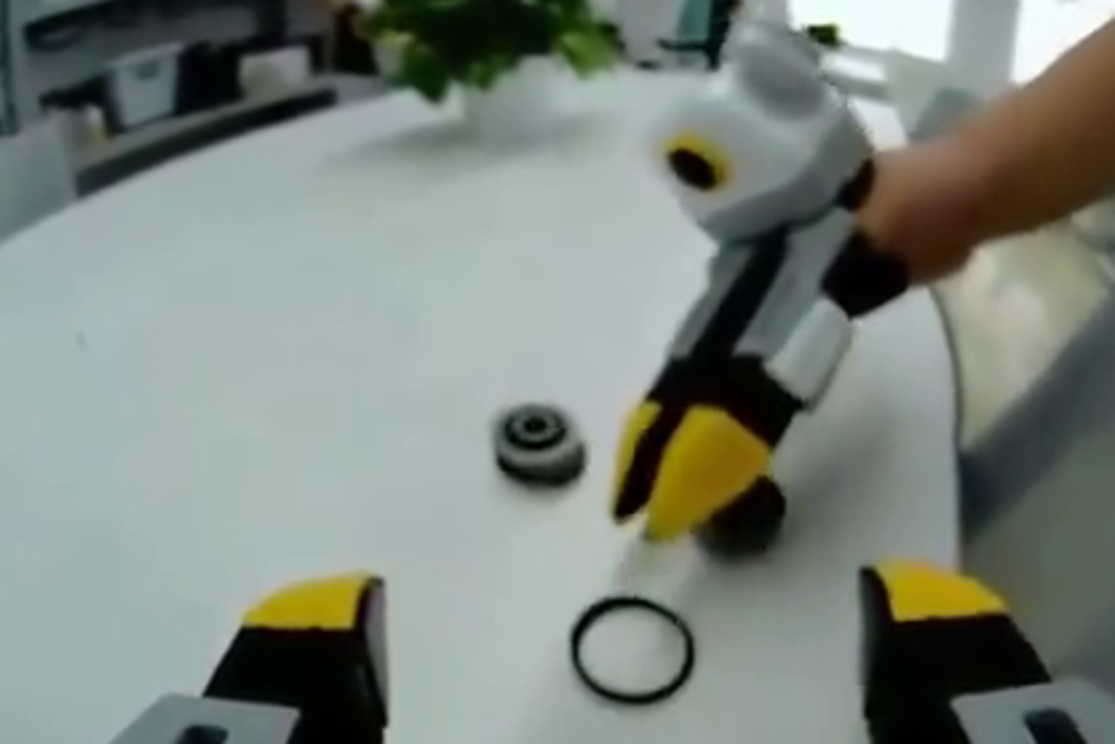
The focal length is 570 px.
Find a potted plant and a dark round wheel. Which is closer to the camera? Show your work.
Potted plant: pixel (487, 30), depth ≈ 68.2 cm
Dark round wheel: pixel (541, 448), depth ≈ 24.5 cm
Comparison: 24.5 < 68.2
Answer: dark round wheel
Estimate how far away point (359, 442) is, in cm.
26.4
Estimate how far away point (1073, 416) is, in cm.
20.8
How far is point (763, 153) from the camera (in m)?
0.190
